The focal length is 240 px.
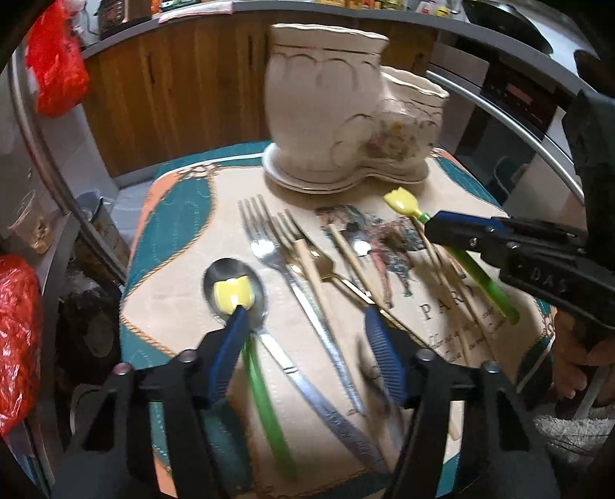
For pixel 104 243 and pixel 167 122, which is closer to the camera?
pixel 104 243

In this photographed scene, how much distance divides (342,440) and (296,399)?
0.038 metres

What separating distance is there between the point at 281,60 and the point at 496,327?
269 mm

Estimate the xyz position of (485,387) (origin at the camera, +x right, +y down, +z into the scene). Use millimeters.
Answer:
(58, 44, 50)

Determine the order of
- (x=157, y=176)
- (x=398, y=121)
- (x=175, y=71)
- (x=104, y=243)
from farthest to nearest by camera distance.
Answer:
1. (x=175, y=71)
2. (x=104, y=243)
3. (x=157, y=176)
4. (x=398, y=121)

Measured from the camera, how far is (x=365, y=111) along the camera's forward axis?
0.143m

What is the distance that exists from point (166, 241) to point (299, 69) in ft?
0.540

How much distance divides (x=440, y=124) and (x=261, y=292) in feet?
0.702

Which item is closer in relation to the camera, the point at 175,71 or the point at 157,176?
the point at 157,176

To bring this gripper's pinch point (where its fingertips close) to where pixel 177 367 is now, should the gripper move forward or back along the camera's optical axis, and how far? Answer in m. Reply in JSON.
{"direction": "back", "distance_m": 0.065}

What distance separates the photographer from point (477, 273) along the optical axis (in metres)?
0.127

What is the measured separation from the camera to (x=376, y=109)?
0.147 m

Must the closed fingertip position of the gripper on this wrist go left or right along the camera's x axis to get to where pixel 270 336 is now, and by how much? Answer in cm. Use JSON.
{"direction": "left", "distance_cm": 2.1}

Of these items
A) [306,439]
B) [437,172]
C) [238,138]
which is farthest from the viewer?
[238,138]

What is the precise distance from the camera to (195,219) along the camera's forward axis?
0.188 metres

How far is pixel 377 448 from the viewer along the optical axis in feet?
0.325

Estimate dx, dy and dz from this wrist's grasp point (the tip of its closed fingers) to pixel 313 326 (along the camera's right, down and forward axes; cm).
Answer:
(0.6, 1.3, 1.6)

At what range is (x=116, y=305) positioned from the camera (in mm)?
449

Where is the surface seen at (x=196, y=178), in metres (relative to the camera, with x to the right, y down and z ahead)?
(-0.113, -0.076, 0.219)

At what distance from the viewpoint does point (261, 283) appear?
161 millimetres

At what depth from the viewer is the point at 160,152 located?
880 millimetres

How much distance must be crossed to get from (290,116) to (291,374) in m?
0.170

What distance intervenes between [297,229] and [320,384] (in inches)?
4.70

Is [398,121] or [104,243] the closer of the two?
[398,121]

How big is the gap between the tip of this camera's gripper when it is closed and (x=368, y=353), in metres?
0.051

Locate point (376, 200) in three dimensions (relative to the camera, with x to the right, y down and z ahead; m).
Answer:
(0.070, -0.051, 0.221)

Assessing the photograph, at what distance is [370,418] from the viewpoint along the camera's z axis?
0.111m
